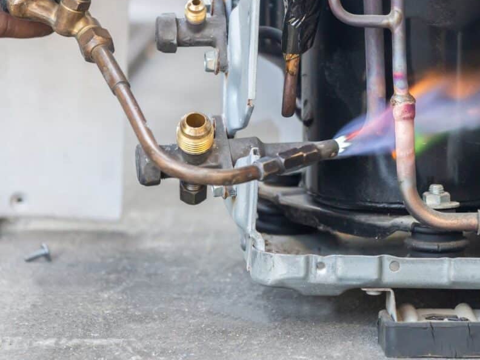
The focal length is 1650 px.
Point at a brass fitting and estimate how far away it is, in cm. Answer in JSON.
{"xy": [195, 133], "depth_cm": 86.3}
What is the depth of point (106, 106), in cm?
113.9
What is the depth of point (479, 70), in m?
0.93
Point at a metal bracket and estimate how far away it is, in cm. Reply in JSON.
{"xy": [240, 40], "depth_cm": 92.4}
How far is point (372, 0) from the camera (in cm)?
89.8
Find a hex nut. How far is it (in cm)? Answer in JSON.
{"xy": [166, 33], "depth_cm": 92.4}
